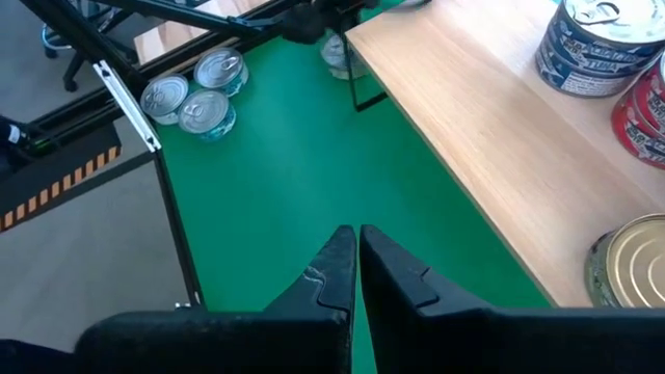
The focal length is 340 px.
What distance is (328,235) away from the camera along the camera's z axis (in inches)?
17.57

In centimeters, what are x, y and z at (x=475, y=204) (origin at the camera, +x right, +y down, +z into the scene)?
(12.2, 1.4, 28.6)

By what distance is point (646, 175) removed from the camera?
0.265 meters

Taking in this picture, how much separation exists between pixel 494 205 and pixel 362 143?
0.803 ft

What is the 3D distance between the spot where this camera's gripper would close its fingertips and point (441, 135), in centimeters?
23.2

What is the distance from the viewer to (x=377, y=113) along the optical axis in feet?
1.670

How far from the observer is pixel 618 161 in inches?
10.81

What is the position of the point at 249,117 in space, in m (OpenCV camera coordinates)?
(-0.132, -0.113, 0.549)

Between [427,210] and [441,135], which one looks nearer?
[441,135]

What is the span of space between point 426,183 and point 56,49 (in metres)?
2.313

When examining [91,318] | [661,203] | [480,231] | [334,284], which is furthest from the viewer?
[91,318]

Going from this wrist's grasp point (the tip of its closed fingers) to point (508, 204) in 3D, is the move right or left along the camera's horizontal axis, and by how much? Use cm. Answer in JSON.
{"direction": "right", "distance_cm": 13.6}

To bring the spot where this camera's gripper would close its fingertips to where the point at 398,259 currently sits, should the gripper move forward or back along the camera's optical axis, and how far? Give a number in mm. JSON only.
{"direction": "back", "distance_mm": 29}

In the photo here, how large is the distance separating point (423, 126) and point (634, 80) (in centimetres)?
17.4

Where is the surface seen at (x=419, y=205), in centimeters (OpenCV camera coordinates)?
(11.4, 2.3, 44.0)

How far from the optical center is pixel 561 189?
27.5 cm

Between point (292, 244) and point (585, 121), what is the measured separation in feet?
1.126

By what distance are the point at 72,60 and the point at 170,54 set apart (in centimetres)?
183.9

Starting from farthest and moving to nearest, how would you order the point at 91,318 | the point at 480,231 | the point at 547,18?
1. the point at 91,318
2. the point at 480,231
3. the point at 547,18

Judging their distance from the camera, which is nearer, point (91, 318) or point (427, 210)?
point (427, 210)

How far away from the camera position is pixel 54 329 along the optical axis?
1.340 meters

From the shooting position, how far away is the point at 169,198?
51.4 centimetres

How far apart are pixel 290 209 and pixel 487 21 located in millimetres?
325

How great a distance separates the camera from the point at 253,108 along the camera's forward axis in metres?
0.556

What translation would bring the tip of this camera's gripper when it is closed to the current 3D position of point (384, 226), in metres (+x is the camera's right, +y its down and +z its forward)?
(0.058, 0.033, 0.328)

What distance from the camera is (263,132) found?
532 millimetres
